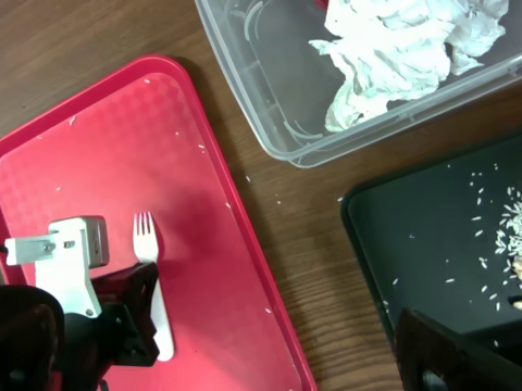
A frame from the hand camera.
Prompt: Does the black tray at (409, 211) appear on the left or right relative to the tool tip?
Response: right

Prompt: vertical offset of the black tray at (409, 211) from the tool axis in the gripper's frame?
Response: 7.5 cm down

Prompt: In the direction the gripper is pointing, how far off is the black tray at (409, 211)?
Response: 21.4 cm

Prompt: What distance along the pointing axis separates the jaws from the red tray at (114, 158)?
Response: 29.9 cm

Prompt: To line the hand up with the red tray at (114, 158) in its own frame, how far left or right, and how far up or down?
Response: 12.3 cm to the left; 5.4 cm down

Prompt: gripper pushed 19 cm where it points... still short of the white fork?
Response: yes

